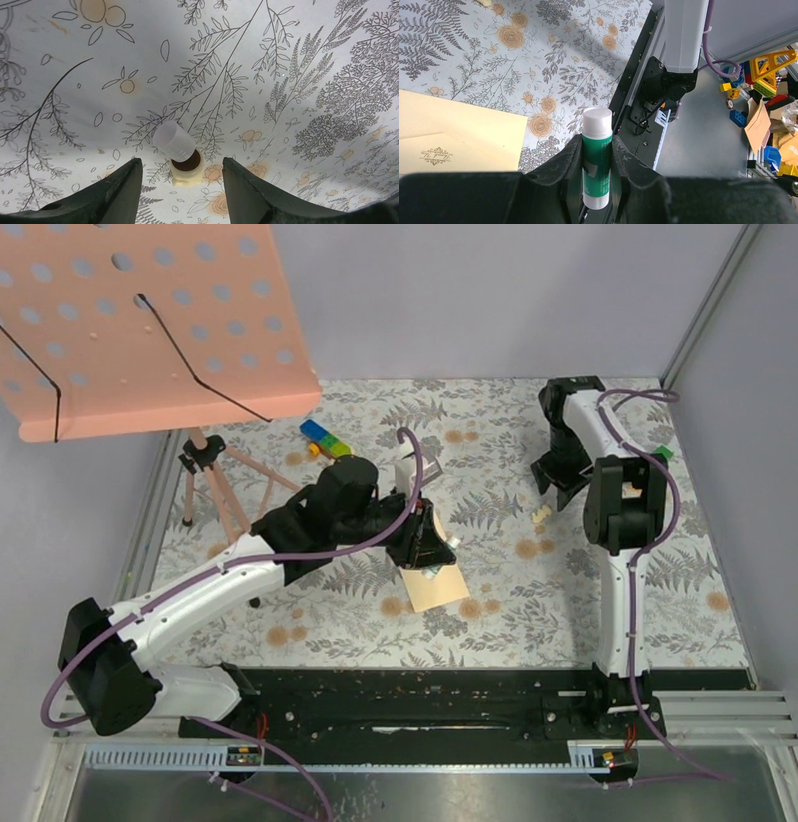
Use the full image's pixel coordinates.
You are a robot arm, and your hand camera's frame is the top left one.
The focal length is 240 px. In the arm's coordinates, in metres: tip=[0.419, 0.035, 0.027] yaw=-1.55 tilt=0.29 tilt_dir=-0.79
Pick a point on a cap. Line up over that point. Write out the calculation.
Cap: pixel (174, 141)
Spot straight below the gripper: (181, 159)
Offset right in the image ≈ -0.004 m
Offset up in the image ≈ 0.014 m
Image right, in the arm's axes = (cos(yaw), sin(yaw)) = (cos(-1.55), sin(-1.55)) = (0.021, -1.000)
Image up, in the arm's axes = (-sin(yaw), cos(yaw)) = (1.000, 0.021)
Move = offset right × image right + offset up × image up = -0.004 × (0.021, -1.000) + 0.014 × (1.000, 0.021) = (0.014, 0.004) m
New position = tip + move = (0.419, 0.035) + (0.014, 0.004) = (0.433, 0.039) m
Length of the move = √(0.014² + 0.004²) = 0.015 m
Lined up before the move (within 0.02 m)? 0.015 < 0.02, so yes
